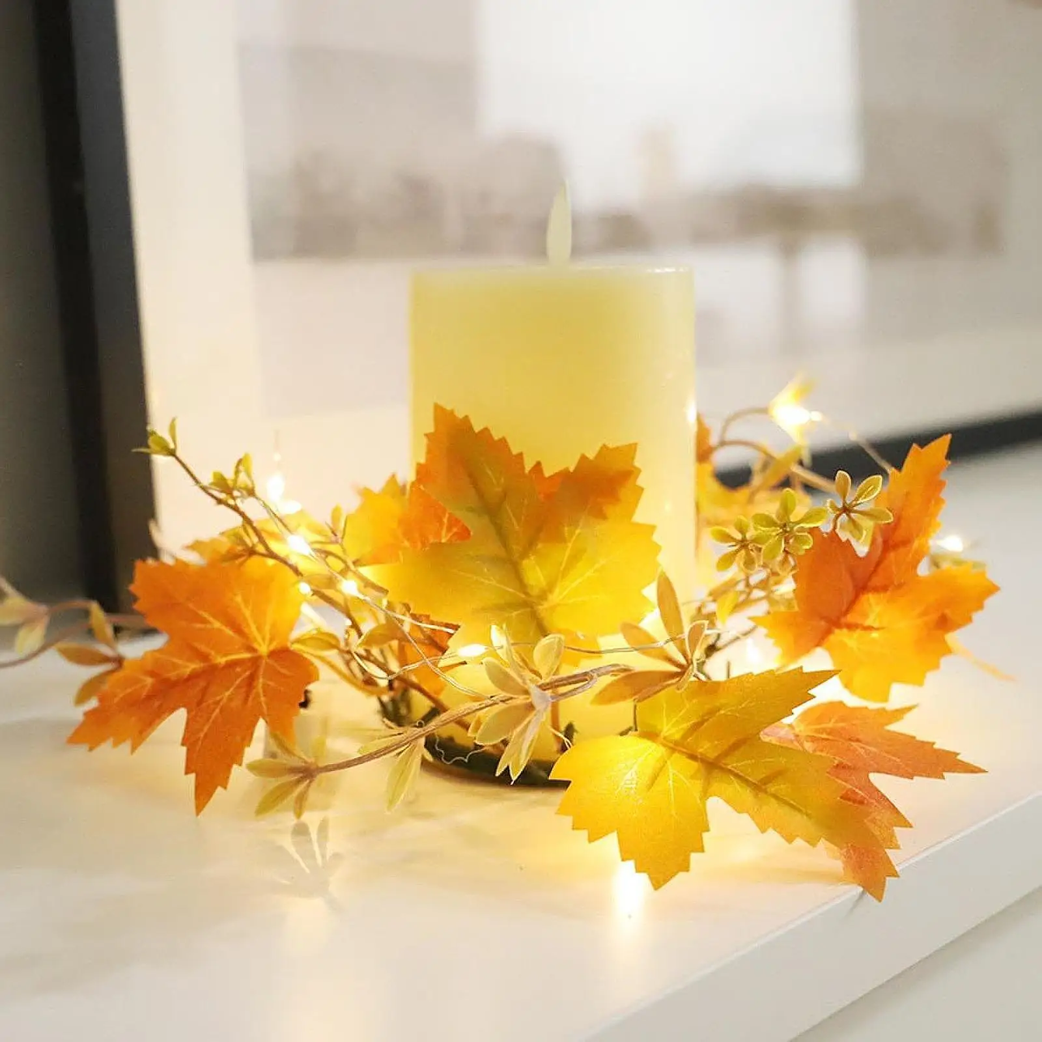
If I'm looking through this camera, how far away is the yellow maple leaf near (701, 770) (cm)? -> Approximately 45 centimeters.
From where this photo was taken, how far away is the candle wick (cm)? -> Close to 51 centimeters.
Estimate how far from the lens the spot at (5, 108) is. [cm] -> Maybe 64 centimeters.
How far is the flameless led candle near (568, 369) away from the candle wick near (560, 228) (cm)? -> Looks like 4 centimeters.
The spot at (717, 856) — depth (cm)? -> Roughly 46 centimeters from the viewpoint.
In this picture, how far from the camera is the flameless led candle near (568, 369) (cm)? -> 49 centimeters from the camera.
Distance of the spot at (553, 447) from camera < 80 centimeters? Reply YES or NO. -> YES
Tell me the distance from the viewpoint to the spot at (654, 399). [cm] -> Maybe 50 centimeters.
